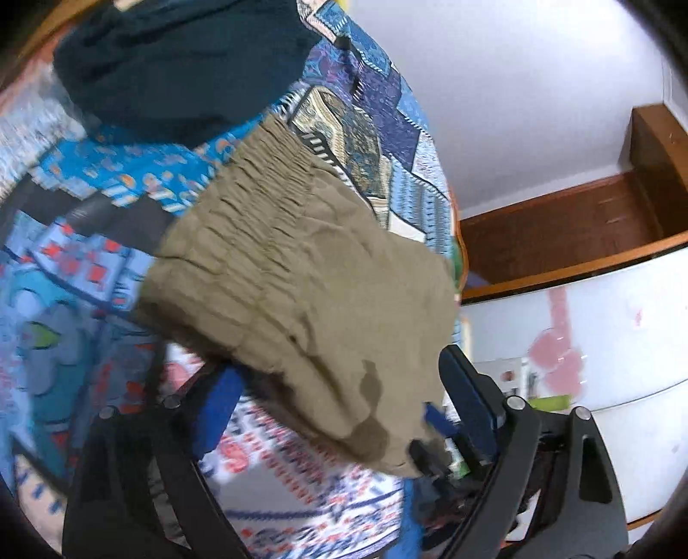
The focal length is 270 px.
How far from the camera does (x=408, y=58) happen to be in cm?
101.2

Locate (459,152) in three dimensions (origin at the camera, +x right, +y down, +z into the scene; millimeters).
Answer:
(822, -904, 1634)

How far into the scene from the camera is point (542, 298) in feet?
3.625

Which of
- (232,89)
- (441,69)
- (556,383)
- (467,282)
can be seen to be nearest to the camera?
(232,89)

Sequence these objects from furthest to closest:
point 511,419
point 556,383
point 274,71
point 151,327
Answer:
point 556,383 → point 274,71 → point 151,327 → point 511,419

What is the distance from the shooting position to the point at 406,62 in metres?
1.041

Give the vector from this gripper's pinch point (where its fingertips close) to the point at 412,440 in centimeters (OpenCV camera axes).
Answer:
(5.3, 9.5, 4.4)

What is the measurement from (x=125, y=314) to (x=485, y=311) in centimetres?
152.2

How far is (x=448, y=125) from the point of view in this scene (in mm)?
1425

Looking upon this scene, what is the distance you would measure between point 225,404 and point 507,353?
144.4 cm

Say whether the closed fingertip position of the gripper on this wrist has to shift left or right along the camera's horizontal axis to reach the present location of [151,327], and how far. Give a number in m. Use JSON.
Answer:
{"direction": "left", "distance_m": 0.079}

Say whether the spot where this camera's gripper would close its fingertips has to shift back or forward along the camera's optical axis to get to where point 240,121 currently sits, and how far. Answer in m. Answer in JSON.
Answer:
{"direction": "forward", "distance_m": 0.049}

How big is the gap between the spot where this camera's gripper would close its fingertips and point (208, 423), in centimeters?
7.8

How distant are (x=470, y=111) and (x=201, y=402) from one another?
181.6 cm

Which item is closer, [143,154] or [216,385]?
[216,385]

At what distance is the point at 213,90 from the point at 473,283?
1.904 metres

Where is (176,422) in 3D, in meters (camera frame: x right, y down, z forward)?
(-0.050, 0.043, 0.057)

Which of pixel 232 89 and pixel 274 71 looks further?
pixel 274 71

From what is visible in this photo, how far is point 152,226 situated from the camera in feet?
0.320

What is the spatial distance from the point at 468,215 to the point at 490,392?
8.210ft

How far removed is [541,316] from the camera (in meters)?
1.086

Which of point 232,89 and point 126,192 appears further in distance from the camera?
point 232,89

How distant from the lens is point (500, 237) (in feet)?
6.362

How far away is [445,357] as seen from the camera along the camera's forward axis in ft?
0.323

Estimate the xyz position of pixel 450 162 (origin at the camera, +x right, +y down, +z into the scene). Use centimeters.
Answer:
(79.2, -86.1, 174.2)

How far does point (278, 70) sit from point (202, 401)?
0.349 metres

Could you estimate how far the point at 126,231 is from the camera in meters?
0.087
